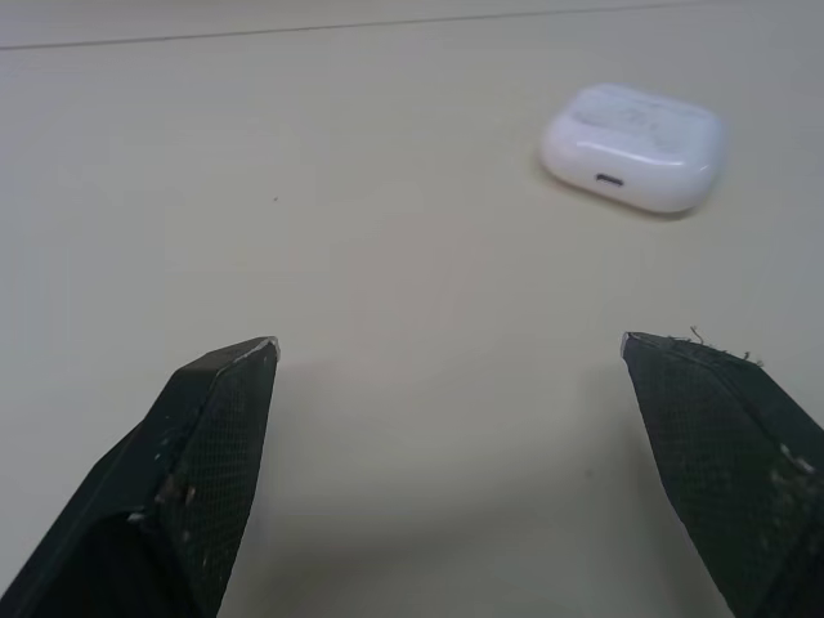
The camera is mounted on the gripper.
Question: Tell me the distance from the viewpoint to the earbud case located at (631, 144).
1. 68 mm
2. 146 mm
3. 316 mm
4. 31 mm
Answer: 2

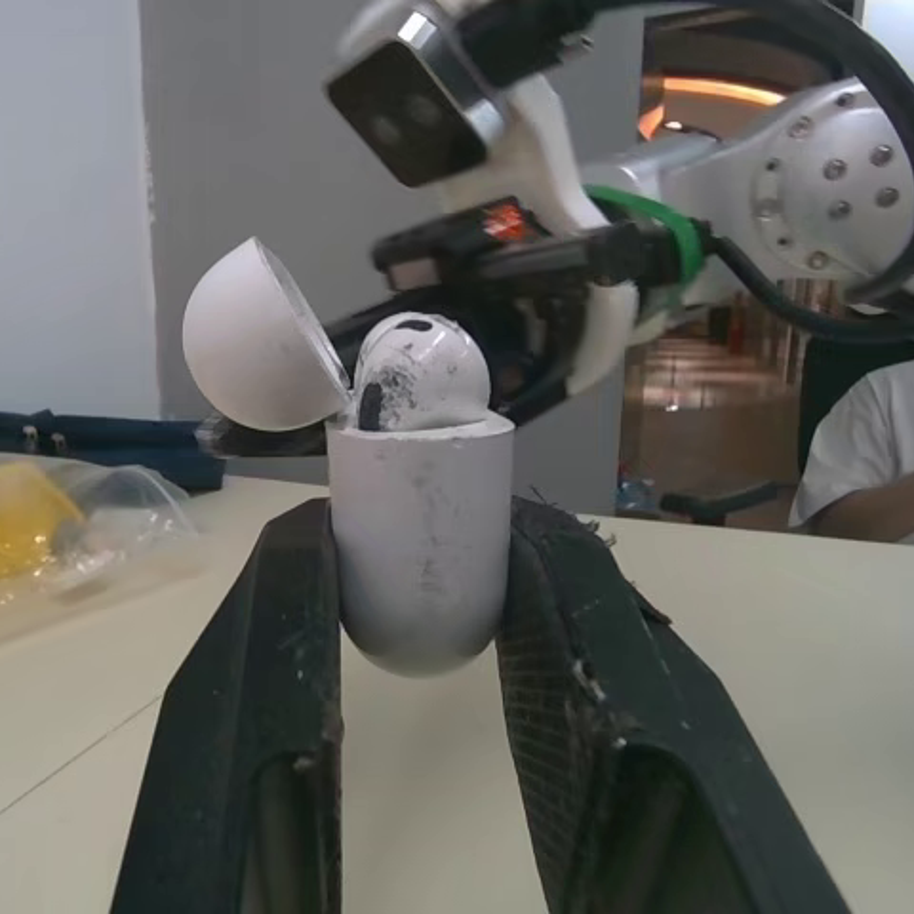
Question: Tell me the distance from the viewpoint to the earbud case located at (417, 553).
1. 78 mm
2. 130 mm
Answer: 1

